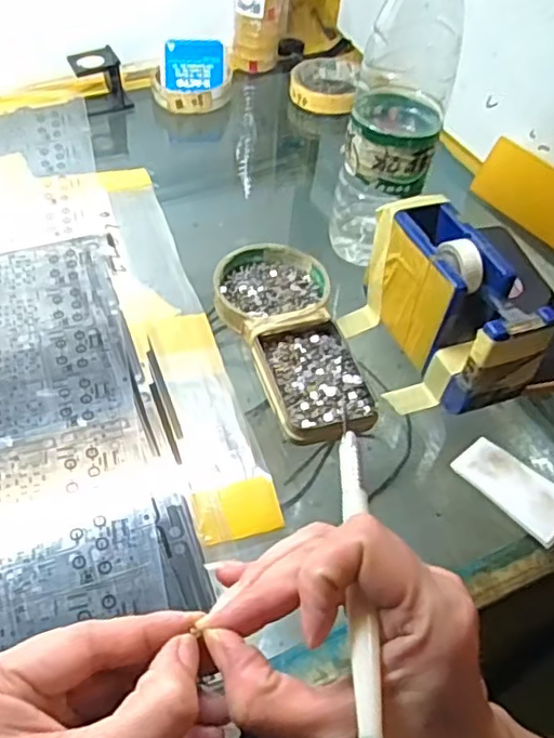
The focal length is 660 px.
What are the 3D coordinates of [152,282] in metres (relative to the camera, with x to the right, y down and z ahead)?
(-0.094, -0.064, 0.488)

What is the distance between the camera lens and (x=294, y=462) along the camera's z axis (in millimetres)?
610

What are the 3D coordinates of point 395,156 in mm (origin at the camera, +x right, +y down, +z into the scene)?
(79, -144, 460)

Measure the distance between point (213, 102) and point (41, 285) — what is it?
12.68 inches

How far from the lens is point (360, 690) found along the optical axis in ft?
0.681

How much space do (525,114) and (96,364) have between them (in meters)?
0.436

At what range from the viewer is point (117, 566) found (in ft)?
1.113

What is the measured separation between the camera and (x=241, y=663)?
0.215 m

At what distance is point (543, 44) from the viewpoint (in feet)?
1.846

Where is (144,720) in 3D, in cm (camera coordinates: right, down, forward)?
(-4.0, 10.7, 19.5)

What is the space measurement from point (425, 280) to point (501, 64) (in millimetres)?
295

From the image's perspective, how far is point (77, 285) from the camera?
0.476 m

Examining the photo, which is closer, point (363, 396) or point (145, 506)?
point (145, 506)

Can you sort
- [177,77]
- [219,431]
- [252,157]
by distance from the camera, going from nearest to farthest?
[219,431] → [177,77] → [252,157]

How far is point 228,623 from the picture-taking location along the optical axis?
22.7cm

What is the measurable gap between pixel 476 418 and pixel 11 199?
19.43 inches

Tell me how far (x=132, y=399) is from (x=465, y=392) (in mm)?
207

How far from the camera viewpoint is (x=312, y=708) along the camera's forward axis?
211 mm

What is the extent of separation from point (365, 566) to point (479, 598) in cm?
18.6

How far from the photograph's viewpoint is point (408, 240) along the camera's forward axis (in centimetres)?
43.8

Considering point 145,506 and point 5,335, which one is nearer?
point 145,506

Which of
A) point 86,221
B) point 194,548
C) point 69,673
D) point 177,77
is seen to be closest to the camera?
point 69,673
